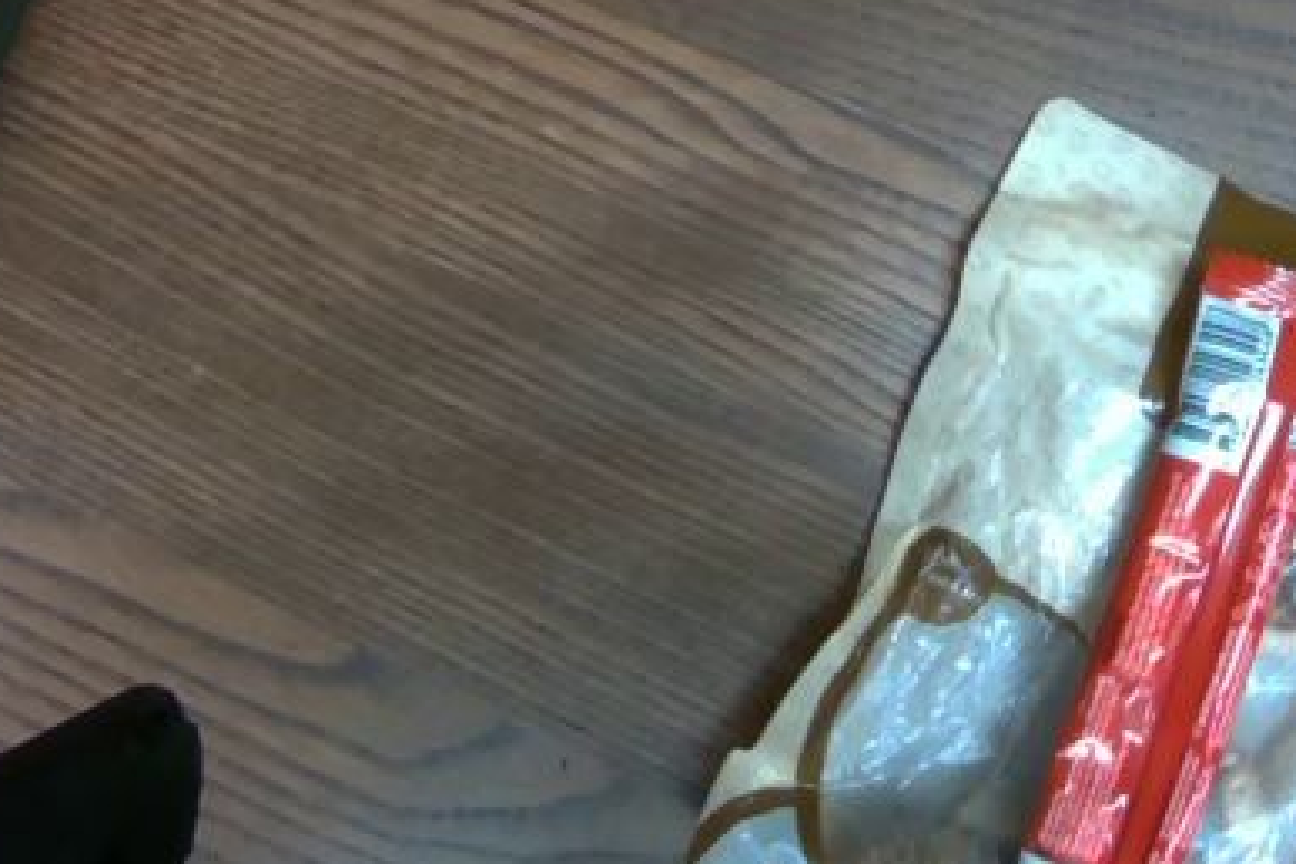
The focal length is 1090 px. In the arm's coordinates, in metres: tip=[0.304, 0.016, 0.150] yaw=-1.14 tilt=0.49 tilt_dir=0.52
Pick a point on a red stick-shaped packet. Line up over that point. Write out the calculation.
Red stick-shaped packet: at (1284, 329)
Where the gripper would land: (782, 537)
Error right in the image ~ 0.099 m
Error up in the image ~ 0.047 m
Image right, in the arm's axes = (cos(yaw), sin(yaw)) = (cos(-1.14), sin(-1.14)) = (0.418, -0.909)
Image up, in the arm's axes = (-sin(yaw), cos(yaw)) = (0.909, 0.418)
Move = error right * image right + error up * image up = 0.099 * (0.418, -0.909) + 0.047 * (0.909, 0.418) = (0.084, -0.070) m
Goal = tip + move = (0.304, 0.016) + (0.084, -0.070) = (0.388, -0.054) m
Length of the move = sqrt(0.084**2 + (-0.070)**2) = 0.109 m
Lined up to begin with (within 0.02 m)? 0.109 >= 0.02, so no
